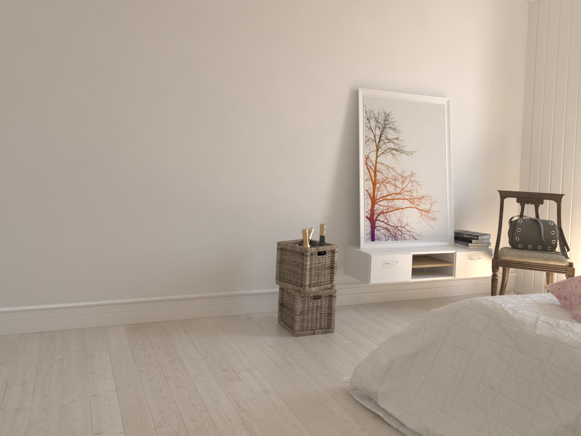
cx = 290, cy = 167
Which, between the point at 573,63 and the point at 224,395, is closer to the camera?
the point at 224,395

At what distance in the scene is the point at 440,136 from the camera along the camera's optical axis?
3.95 m

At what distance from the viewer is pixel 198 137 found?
10.6 feet

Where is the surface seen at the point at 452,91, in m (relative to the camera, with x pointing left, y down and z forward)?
(-1.31, -0.62, 4.05)

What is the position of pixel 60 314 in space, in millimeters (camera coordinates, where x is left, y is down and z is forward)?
(1348, 859, 2933)

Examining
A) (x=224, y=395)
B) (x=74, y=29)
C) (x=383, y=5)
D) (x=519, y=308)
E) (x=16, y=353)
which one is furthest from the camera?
(x=383, y=5)

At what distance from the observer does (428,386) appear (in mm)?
2036

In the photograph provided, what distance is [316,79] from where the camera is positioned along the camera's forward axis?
11.7 ft

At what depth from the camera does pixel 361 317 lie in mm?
3431

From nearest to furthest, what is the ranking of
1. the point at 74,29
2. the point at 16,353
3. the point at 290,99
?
the point at 16,353
the point at 74,29
the point at 290,99

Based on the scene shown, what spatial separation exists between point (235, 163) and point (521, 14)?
2.87 metres

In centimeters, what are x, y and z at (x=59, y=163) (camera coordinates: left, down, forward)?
(134, -2, 291)

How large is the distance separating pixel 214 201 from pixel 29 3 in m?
1.58

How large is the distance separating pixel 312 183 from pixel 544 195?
1838mm

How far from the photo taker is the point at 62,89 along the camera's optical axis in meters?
2.91

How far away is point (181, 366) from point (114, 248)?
2.97ft

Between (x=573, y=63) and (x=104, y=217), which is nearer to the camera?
(x=104, y=217)

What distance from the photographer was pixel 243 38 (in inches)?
131

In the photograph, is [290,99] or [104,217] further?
[290,99]

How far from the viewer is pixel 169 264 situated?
3187 mm

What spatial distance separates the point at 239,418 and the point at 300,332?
1007mm

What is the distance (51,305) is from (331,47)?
2464 millimetres

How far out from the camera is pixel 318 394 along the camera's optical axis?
2.27 meters
